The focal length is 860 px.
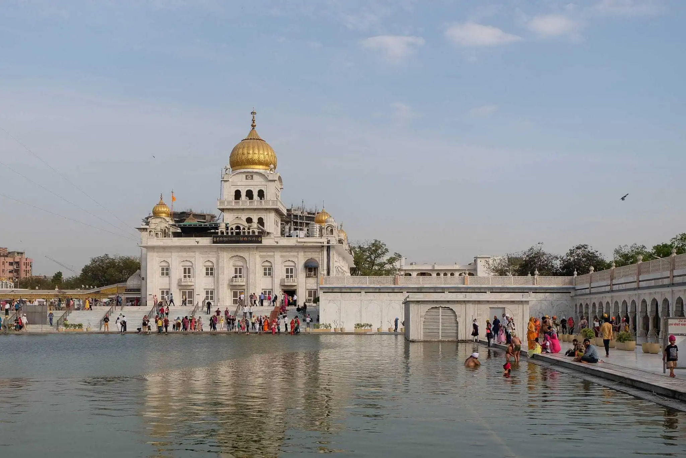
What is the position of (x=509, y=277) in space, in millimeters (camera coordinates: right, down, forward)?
(12315, 3557, 63375)

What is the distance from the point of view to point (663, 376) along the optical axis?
19609 mm

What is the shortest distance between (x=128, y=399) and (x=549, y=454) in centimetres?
887

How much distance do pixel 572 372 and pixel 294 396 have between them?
882 centimetres

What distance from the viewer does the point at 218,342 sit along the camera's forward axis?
42.7 metres

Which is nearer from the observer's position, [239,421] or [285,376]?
[239,421]

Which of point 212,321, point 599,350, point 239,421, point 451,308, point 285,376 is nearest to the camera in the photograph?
point 239,421

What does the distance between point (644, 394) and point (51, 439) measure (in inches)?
444

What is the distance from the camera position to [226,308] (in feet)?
228

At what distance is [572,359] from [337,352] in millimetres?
10367

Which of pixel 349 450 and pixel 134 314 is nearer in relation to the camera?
pixel 349 450

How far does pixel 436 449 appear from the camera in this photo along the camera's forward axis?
11.2 meters

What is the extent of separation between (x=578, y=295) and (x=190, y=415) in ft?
169

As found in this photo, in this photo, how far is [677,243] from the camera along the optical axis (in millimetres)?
77938

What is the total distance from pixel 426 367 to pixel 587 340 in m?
4.54

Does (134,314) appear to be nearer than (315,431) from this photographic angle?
No

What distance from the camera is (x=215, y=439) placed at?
38.8 ft

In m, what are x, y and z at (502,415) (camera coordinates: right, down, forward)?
(2.61, 3.05, 14.04)

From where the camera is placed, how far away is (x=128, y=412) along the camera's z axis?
14539 mm

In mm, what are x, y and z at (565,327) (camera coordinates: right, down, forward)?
(13980, 6206, 53969)

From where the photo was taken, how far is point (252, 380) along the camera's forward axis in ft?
66.6

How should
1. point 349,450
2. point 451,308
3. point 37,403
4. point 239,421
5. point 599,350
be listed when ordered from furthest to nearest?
point 451,308 → point 599,350 → point 37,403 → point 239,421 → point 349,450

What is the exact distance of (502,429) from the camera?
41.6 feet
